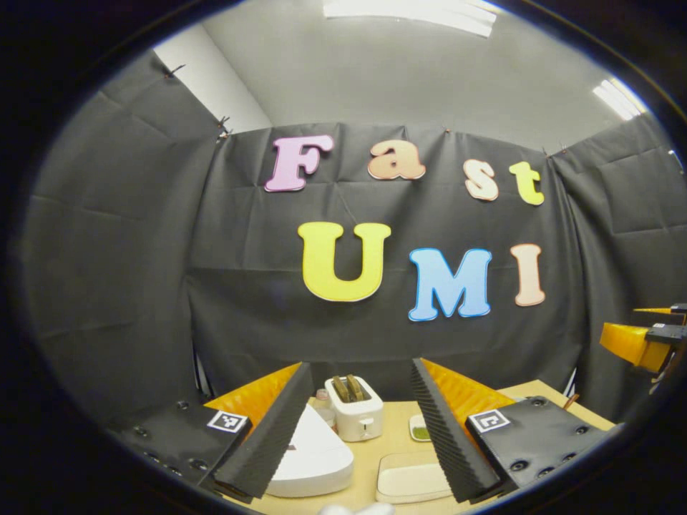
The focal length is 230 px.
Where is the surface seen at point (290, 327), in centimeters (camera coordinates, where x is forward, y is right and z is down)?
(85.5, -21.6, 31.6)

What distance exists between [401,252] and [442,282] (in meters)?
0.219

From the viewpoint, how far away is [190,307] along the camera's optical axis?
0.852 m

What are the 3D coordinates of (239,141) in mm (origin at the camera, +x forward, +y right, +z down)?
(979, -566, -696)

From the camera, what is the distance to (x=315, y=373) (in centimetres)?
82.7

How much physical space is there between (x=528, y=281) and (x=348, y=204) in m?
0.924

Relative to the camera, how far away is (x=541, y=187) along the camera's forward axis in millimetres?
869

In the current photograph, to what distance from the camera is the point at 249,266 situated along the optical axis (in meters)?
0.891

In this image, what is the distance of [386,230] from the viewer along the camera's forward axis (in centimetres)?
90.0

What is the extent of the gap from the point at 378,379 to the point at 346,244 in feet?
2.147

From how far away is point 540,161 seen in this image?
35.39 inches

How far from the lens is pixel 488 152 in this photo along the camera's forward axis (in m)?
0.937

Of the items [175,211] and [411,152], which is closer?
[175,211]

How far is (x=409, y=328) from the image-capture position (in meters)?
0.842

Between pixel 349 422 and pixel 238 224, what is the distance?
3.055 feet

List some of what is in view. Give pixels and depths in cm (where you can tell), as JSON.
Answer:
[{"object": "white toaster", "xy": [353, 414], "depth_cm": 47.6}, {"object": "white rice cooker", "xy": [314, 458]}, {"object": "pale tray", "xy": [408, 478]}]

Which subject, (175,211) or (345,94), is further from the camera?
(345,94)

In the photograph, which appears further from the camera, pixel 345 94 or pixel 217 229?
pixel 345 94
